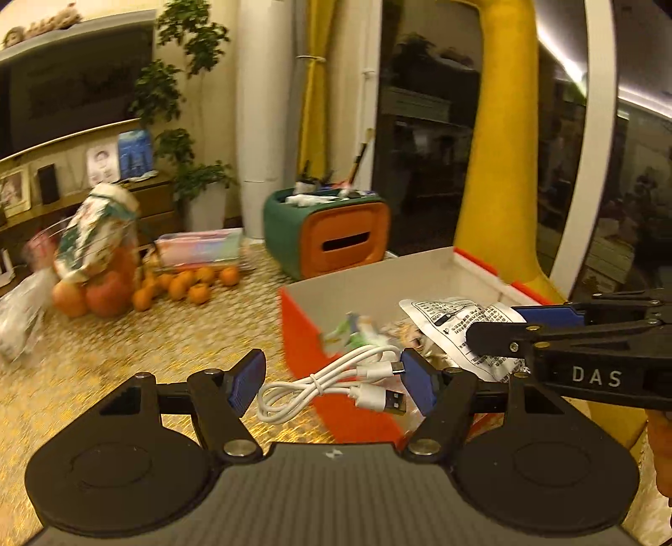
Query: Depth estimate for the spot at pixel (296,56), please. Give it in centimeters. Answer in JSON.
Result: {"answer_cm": 130.4}
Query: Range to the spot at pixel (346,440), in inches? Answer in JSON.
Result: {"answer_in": 10.2}
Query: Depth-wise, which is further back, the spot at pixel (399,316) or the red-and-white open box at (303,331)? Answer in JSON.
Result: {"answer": "spot at pixel (399,316)"}
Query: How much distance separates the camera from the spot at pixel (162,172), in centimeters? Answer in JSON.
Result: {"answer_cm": 150.5}
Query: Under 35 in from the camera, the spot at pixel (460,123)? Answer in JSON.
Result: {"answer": false}
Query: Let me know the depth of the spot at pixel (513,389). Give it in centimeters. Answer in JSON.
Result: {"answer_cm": 8.1}
